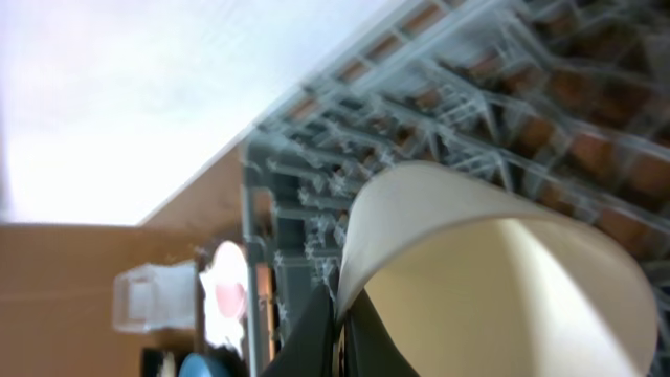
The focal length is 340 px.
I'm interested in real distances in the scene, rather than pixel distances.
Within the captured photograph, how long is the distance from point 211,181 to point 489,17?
2.119 feet

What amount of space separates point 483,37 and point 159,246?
1.022 metres

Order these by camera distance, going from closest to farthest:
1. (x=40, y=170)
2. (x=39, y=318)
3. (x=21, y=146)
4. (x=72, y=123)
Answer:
(x=72, y=123) < (x=21, y=146) < (x=40, y=170) < (x=39, y=318)

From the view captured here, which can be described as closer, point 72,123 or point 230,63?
point 230,63

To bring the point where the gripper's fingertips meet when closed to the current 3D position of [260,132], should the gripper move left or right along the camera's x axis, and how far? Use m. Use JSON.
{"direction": "left", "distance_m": 0.088}

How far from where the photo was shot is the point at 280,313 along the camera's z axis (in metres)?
0.389

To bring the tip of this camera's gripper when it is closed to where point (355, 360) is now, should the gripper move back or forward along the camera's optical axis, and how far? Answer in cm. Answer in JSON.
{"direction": "back", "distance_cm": 3.8}

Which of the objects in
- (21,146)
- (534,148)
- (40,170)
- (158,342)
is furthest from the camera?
(158,342)

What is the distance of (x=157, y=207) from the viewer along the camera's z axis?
1.058m

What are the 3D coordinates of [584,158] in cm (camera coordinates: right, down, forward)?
(17.3, -1.9, 23.1)

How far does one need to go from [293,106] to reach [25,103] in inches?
16.94

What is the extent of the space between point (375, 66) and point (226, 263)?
402 millimetres

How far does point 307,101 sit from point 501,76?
0.186m

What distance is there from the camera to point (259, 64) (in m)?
0.463

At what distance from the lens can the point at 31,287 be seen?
3.330 feet

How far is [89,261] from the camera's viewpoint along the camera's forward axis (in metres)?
1.130

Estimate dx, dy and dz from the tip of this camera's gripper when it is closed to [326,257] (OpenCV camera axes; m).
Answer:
(-0.007, 0.052, 0.325)

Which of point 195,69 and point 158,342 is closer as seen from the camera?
point 195,69

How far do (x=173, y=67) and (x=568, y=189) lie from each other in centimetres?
46.6

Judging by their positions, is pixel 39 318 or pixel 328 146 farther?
pixel 39 318

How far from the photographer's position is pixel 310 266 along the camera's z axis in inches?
17.06

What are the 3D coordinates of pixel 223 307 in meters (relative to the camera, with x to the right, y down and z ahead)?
(-0.182, 0.202, 0.569)

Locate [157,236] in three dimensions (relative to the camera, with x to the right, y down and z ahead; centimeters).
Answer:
(-53.9, 15.2, 104.5)

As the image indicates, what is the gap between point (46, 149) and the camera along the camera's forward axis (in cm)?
63.1

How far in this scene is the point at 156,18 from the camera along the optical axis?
0.374 metres

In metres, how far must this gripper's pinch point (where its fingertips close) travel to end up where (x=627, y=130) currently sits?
0.235

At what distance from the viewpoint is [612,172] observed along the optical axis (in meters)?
0.218
